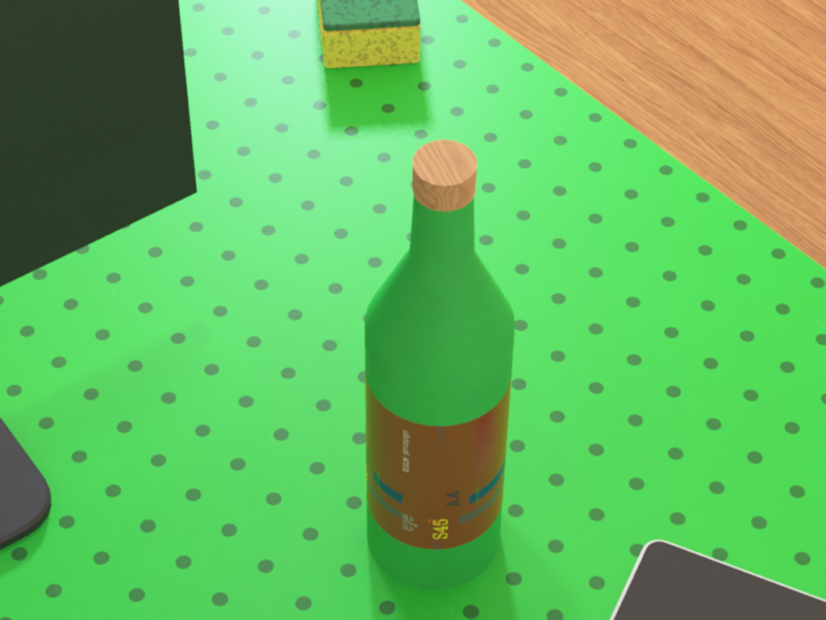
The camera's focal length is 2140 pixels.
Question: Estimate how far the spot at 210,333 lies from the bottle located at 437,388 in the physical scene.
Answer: 0.29 m

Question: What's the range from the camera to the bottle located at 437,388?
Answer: 1.06 m

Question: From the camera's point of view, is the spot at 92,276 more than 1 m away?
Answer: yes

